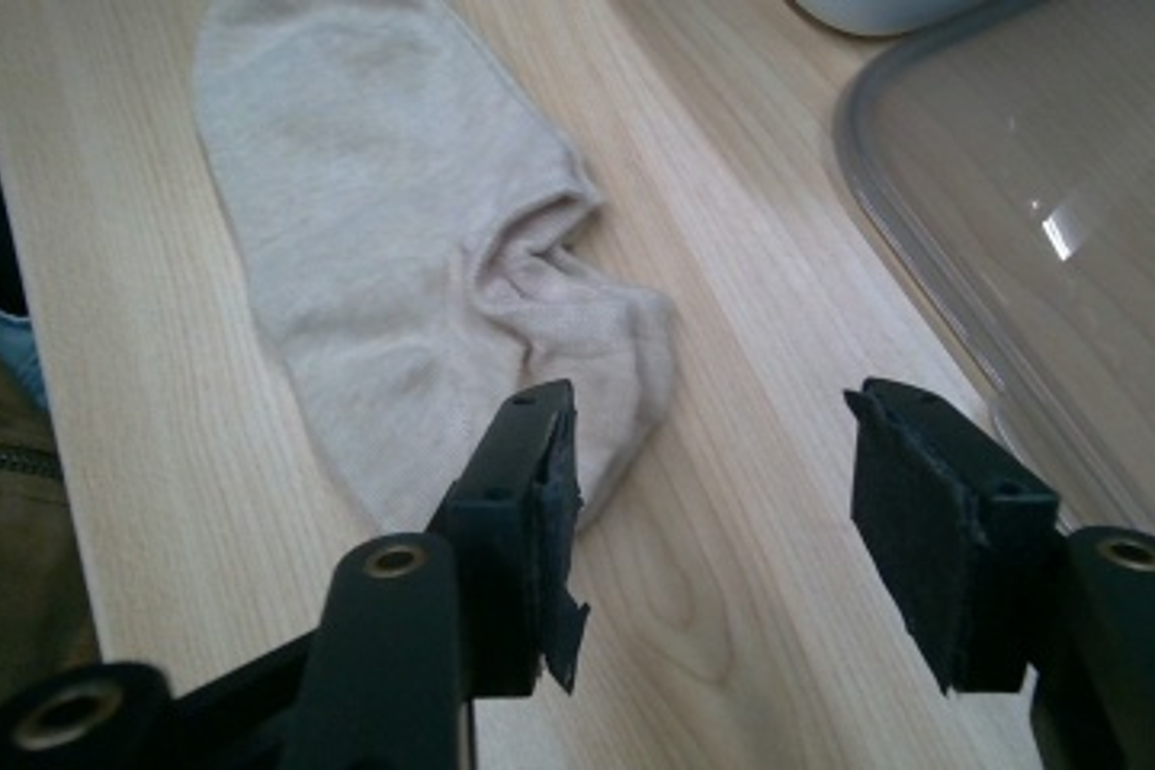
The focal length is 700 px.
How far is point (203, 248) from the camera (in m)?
0.184
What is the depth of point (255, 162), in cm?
19.2
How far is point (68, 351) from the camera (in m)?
0.174
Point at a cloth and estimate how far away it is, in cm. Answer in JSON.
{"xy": [409, 194], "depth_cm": 18.8}
